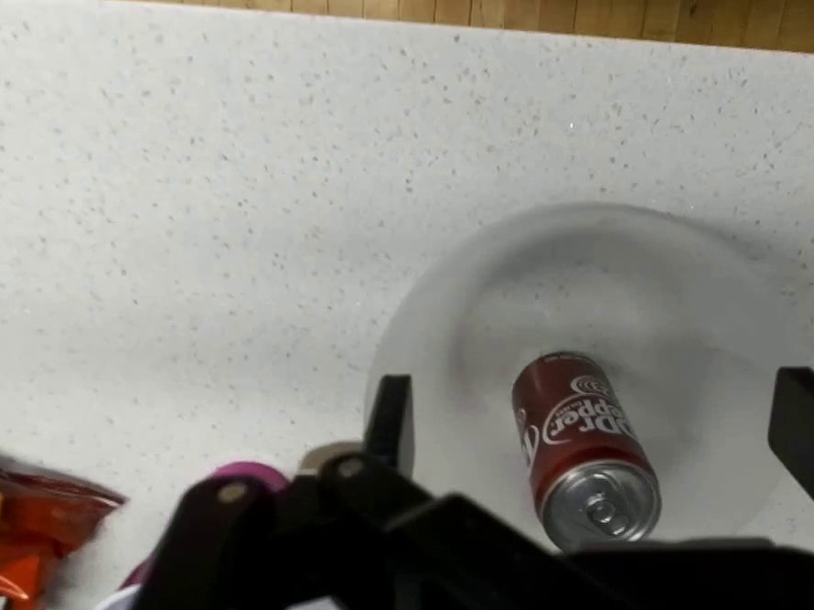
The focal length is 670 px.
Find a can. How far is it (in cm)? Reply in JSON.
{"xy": [575, 412], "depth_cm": 30.9}
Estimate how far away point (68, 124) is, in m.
0.32
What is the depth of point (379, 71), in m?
0.32
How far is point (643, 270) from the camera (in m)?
0.36
